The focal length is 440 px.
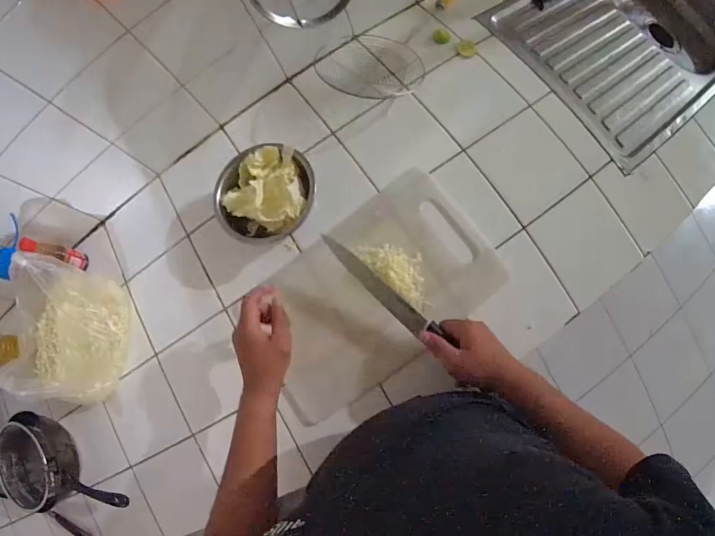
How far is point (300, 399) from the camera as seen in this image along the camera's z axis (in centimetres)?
61.5

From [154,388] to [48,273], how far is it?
0.889 ft

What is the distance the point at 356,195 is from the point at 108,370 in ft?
1.684

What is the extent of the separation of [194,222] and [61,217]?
27.2 cm

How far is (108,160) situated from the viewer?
66.2 cm

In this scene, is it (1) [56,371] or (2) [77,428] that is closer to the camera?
(1) [56,371]

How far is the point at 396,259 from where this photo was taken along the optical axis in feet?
2.112

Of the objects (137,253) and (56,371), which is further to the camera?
(137,253)

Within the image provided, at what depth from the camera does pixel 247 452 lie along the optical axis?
494 millimetres

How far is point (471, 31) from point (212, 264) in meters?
0.649

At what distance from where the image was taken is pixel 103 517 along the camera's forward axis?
0.633 meters

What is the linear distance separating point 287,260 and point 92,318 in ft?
1.134

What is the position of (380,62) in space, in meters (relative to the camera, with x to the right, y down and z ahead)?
(0.056, -0.370, 0.732)

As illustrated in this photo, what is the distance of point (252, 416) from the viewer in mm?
526

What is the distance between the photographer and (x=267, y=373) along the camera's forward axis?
1.792 feet

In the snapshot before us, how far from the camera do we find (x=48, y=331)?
25.29 inches

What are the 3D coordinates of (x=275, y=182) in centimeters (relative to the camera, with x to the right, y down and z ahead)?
(-12.4, -13.1, 65.6)

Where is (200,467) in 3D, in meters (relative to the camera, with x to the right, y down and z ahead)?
(-0.250, 0.334, 0.640)

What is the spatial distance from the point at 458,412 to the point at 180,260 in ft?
1.768

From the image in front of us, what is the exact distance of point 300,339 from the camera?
0.625 m
